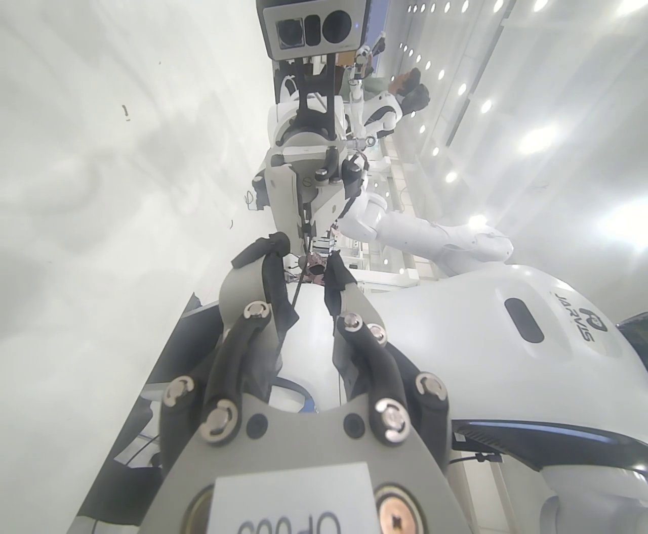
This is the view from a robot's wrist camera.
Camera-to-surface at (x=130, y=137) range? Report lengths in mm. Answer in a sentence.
From the viewpoint of this photo, the surface at (x=130, y=137) is 206 millimeters away.
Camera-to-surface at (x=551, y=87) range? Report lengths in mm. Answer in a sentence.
From the viewpoint of this photo, the surface at (x=551, y=87) is 3300 millimeters away.
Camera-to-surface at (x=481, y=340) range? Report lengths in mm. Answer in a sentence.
From the viewpoint of this photo, the surface at (x=481, y=340) is 328 millimeters away.
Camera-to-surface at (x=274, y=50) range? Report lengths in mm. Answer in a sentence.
From the viewpoint of this photo, the surface at (x=274, y=50) is 154 millimeters away.
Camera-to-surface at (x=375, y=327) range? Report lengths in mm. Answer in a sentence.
From the viewpoint of this photo, the surface at (x=375, y=327) is 90 millimeters away.
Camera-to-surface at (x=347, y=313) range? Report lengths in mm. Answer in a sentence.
From the viewpoint of this photo, the surface at (x=347, y=313) is 92 millimeters away.
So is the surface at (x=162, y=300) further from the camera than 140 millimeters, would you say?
yes
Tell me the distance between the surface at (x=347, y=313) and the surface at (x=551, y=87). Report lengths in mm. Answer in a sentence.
Taking depth into account, the surface at (x=347, y=313) and the surface at (x=551, y=87) are 5416 millimeters apart.
